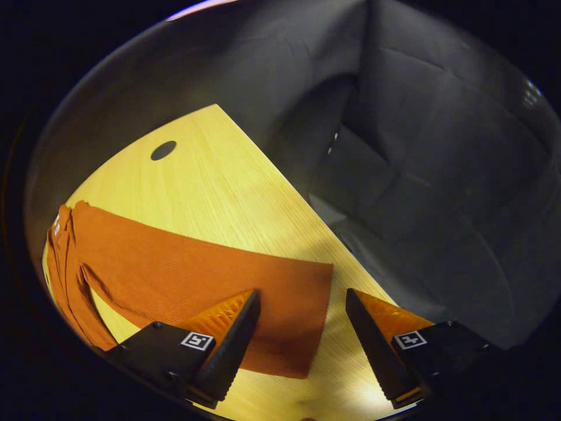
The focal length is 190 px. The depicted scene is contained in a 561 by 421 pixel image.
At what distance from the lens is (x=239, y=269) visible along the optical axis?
15.4cm

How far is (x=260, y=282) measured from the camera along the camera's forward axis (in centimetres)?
14.6

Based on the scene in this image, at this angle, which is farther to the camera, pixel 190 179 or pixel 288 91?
pixel 288 91

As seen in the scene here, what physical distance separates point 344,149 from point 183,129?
52.0 centimetres

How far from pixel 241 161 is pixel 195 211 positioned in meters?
0.093

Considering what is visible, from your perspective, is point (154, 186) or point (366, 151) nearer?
point (154, 186)

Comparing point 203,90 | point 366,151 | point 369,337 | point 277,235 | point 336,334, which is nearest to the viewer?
point 369,337

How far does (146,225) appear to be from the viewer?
191 mm

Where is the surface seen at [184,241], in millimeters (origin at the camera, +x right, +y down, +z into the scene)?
(-100, 35, 175)

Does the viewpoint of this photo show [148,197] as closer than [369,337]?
No

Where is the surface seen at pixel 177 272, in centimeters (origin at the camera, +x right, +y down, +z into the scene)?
(-10.3, 6.7, 15.4)

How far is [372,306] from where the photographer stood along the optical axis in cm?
9.4

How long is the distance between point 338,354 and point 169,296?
0.528ft

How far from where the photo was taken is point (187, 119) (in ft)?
1.114

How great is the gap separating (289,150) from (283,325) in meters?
0.607

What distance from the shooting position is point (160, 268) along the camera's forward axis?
0.157 meters

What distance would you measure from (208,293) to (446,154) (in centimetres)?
58.0

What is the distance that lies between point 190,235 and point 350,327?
7.04 inches

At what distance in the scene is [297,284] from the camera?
0.467ft

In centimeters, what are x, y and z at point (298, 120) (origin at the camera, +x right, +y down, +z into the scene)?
(4.9, -32.1, 52.4)

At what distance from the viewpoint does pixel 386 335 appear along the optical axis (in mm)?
61

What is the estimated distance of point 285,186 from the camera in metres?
0.202

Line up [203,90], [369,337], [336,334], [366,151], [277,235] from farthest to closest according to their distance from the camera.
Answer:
[366,151], [203,90], [277,235], [336,334], [369,337]
